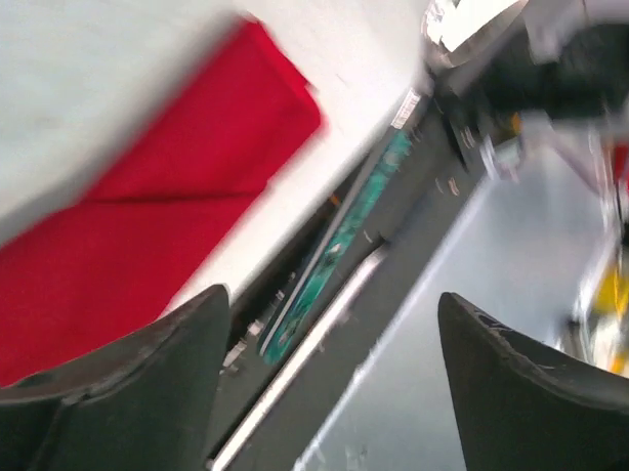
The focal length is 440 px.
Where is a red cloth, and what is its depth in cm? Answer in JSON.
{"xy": [82, 282], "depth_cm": 21.4}
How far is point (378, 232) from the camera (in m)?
0.394
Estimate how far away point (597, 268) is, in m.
0.860
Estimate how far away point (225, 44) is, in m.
0.267
